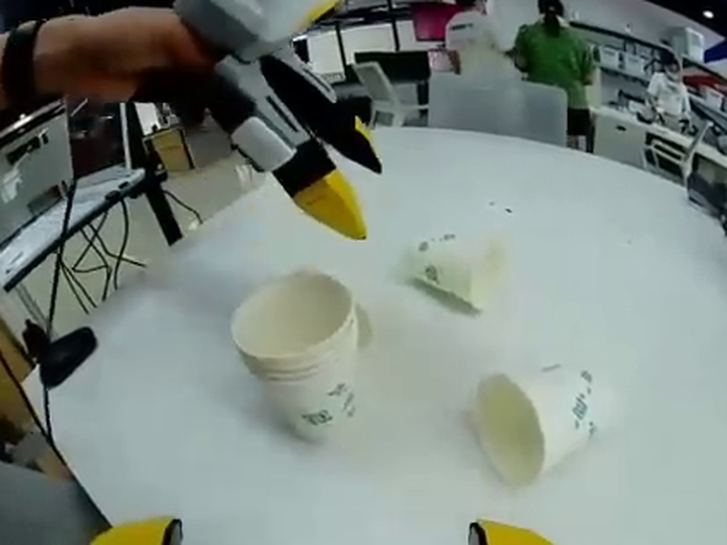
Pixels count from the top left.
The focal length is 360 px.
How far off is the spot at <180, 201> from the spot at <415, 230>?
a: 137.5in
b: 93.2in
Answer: a
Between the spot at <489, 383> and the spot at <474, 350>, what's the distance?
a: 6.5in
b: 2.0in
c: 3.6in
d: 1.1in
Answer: c
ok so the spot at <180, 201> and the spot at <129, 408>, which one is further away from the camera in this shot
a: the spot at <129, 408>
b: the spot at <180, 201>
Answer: b
